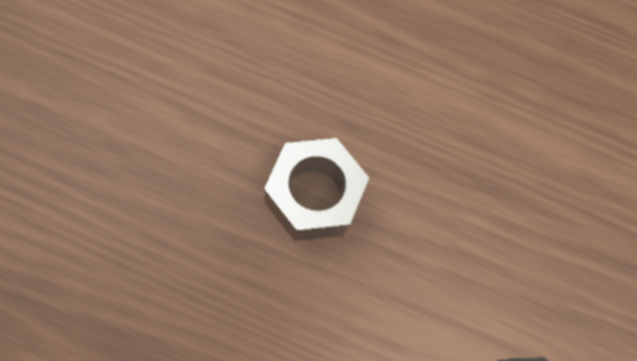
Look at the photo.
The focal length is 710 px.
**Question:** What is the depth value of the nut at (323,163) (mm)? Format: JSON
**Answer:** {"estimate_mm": 263}

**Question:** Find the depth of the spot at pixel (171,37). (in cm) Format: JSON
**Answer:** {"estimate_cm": 28.5}

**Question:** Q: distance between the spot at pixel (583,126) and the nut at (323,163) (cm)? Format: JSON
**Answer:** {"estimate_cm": 10.5}

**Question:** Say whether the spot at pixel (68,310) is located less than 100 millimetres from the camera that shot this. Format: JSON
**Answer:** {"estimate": false}

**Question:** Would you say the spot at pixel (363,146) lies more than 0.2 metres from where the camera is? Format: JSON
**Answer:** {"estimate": true}

